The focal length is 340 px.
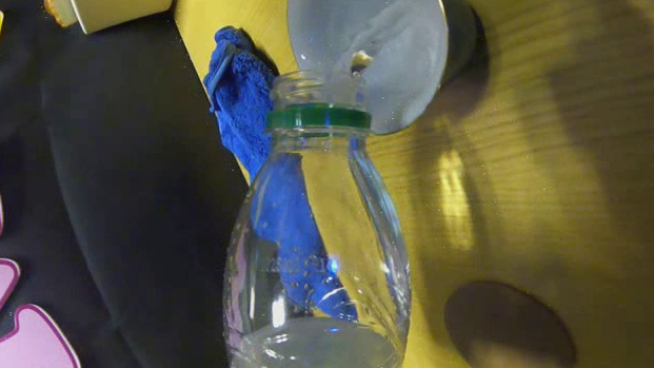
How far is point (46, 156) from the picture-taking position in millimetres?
322

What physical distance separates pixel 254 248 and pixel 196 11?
1.420 ft

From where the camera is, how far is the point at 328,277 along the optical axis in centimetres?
8.2

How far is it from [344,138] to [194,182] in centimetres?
38.4

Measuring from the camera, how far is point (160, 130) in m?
0.424

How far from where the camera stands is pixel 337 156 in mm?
92

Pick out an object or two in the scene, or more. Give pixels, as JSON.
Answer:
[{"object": "open grey teacup", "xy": [370, 23]}, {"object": "clear water bottle", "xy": [317, 292]}, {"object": "round brown coaster", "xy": [510, 337]}]

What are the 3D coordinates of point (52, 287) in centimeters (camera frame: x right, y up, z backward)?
(-32.1, -12.0, -28.2)

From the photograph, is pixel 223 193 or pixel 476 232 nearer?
pixel 476 232

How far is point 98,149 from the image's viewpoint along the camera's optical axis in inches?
14.45

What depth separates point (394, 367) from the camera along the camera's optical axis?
0.293 ft

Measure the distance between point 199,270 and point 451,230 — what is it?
1.122ft

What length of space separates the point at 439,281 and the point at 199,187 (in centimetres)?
35.1

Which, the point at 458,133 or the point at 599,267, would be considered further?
the point at 458,133

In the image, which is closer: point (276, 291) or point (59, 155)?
point (276, 291)

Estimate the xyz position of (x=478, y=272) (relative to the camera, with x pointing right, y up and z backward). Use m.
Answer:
(0.077, -0.048, -0.154)

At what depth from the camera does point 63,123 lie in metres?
0.344

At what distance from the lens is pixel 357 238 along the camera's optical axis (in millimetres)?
87
